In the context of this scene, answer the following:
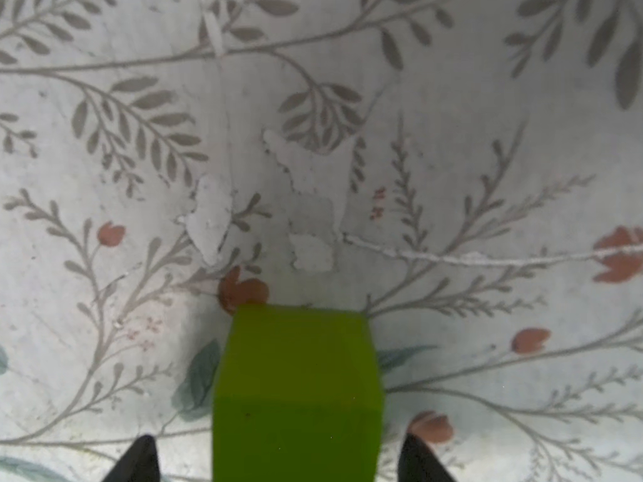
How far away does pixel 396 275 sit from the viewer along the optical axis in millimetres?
96

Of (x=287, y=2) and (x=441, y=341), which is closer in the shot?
(x=287, y=2)

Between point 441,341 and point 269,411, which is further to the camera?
point 441,341

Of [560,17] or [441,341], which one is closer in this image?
[560,17]

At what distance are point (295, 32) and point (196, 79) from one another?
2.1 centimetres

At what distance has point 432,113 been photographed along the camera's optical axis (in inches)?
3.32

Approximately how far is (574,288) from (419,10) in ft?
0.213

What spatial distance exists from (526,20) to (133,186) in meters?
0.083

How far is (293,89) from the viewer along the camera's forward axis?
82 millimetres

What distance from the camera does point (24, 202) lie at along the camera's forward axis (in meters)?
0.087

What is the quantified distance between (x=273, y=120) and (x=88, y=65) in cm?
3.8

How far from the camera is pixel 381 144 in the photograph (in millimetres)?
86

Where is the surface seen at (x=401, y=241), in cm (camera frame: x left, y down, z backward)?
(-1.7, 0.0, -9.3)

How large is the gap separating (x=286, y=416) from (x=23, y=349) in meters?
0.075

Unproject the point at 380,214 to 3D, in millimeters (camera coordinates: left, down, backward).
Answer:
(-12, -6, -91)

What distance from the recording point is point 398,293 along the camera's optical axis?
3.84 inches

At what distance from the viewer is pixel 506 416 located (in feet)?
0.358

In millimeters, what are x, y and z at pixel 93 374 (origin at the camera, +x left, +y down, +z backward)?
(58, 32, -103)

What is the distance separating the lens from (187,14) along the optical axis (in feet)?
0.251

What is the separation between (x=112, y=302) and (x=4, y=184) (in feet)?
0.112

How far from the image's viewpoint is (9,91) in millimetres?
80
